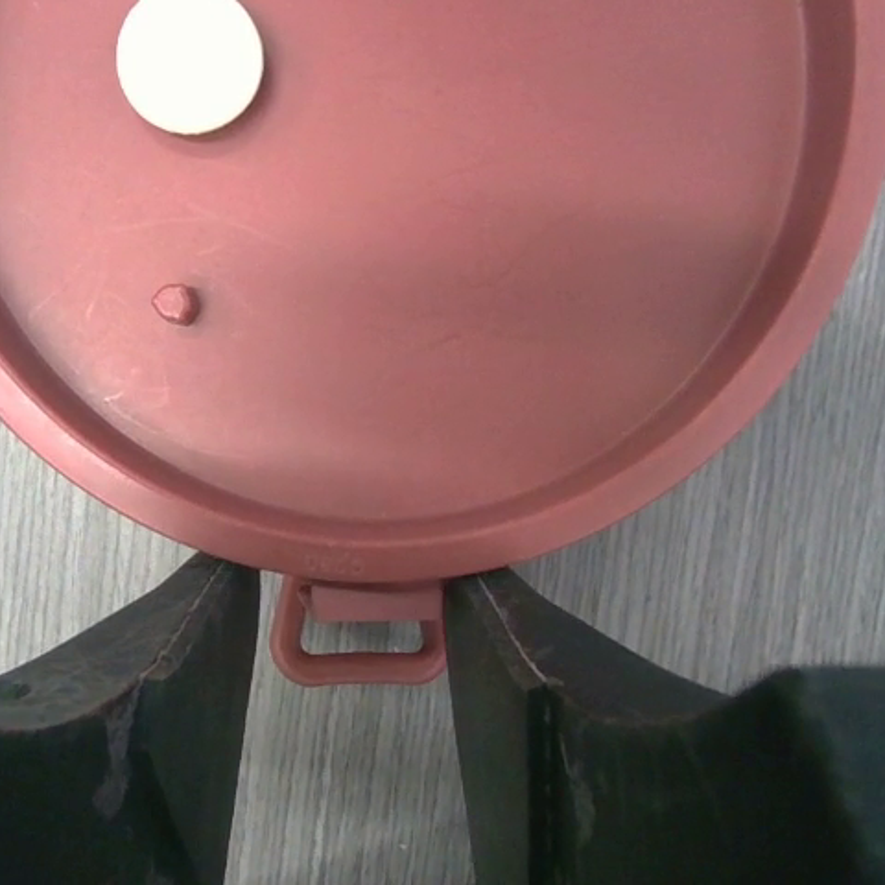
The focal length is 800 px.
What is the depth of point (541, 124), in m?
0.114
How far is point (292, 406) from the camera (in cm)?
11.8
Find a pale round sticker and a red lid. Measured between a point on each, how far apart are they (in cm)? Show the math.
Pale round sticker: pixel (190, 45), depth ≈ 11.0 cm
Red lid: pixel (386, 323), depth ≈ 11.7 cm
Gap across the image ≈ 4.6 cm
Depth gap = 11.7 - 11.0 = 0.7 cm
Total distance = √(gap across the image² + depth gap²) = √(4.6² + 0.7²) = 4.7 cm
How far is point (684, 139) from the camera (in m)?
0.115
